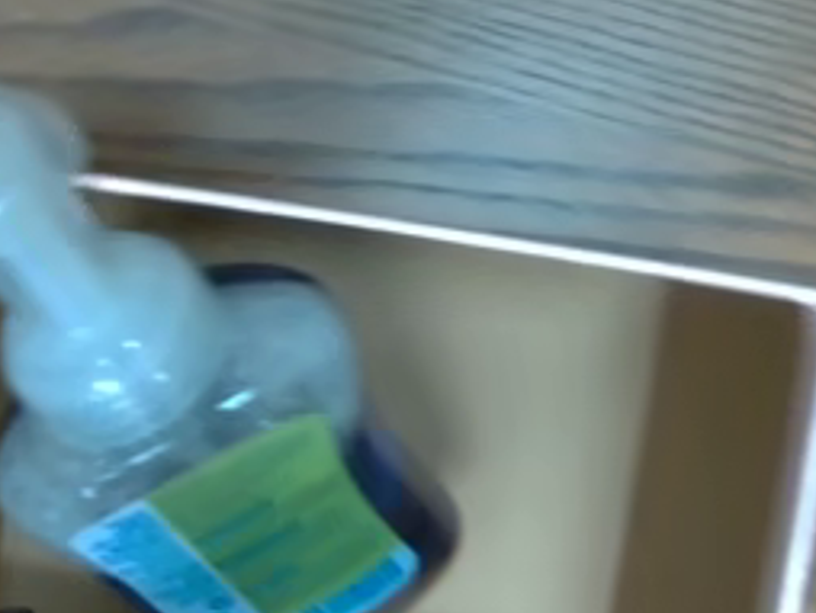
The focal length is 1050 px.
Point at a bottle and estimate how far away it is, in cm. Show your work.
Position in the image: (194, 463)
Edge pixels: (16, 524), (208, 271)
Apparent size = sqrt((208 - 16)^2 + (524 - 271)^2) = 318 px
Actual size: about 6.4 cm
Distance = focal length * actual size / apparent size = 1050 * 6.4 / 318 = 21.1 cm
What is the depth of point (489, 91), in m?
0.300
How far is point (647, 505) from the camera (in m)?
0.300
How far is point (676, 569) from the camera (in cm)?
27.3
